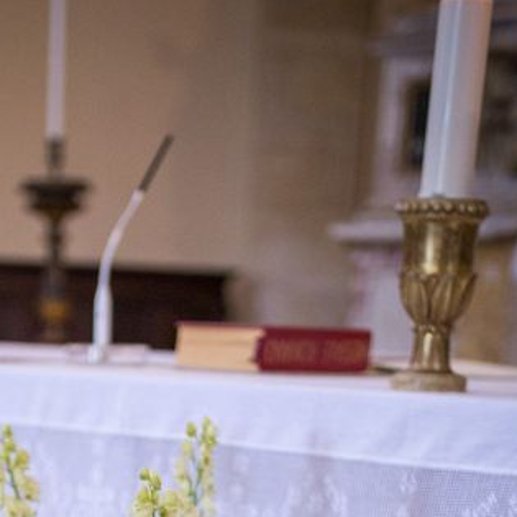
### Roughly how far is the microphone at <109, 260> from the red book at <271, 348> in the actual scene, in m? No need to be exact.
around 0.3 m

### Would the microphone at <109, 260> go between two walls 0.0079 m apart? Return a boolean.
false

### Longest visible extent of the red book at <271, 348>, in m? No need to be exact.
around 0.3 m

